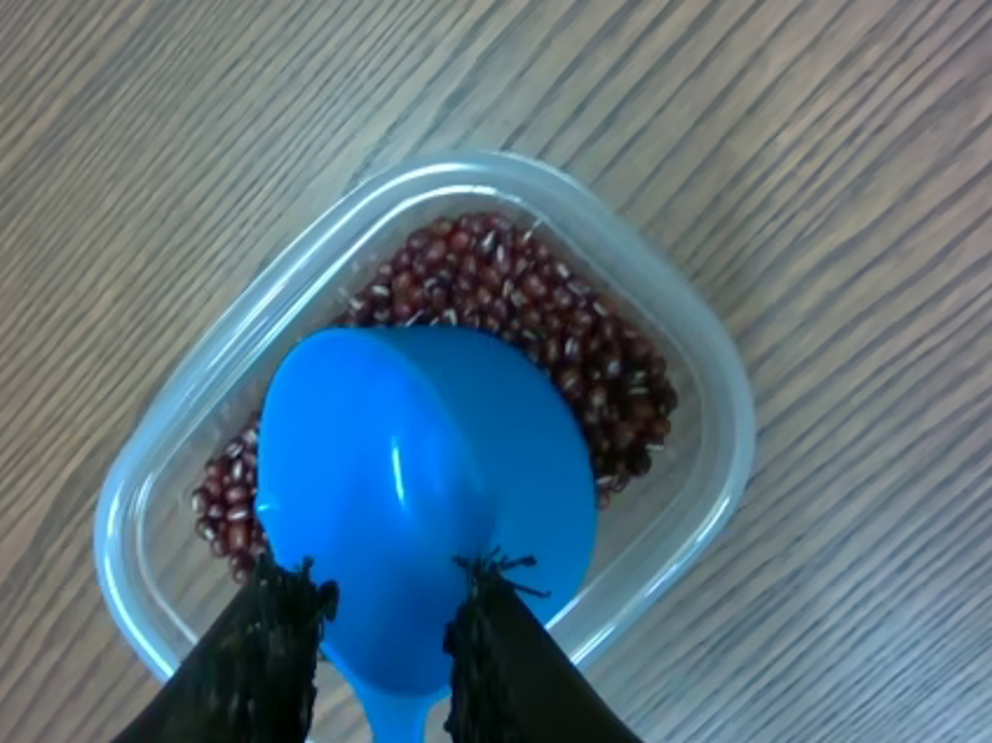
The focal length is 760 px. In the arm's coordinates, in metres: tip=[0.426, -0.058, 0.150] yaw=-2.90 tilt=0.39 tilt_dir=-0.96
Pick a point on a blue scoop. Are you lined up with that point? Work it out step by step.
Blue scoop: pixel (425, 453)
Going straight down, the gripper lands at: (430, 502)
Error right in the image ≈ -0.002 m
Error up in the image ≈ 0.009 m
Image right, in the arm's axes = (cos(yaw), sin(yaw)) = (cos(-2.90), sin(-2.90)) = (-0.971, -0.239)
Image up, in the arm's axes = (-sin(yaw), cos(yaw)) = (0.239, -0.971)
Move = error right * image right + error up * image up = -0.002 * (-0.971, -0.239) + 0.009 * (0.239, -0.971) = (0.004, -0.008) m
New position = tip + move = (0.426, -0.058) + (0.004, -0.008) = (0.430, -0.066) m
Distance to move = sqrt(0.004^2 + (-0.008)^2) = 0.009 m
Lined up (within 0.02 m)? 0.009 < 0.02, so yes
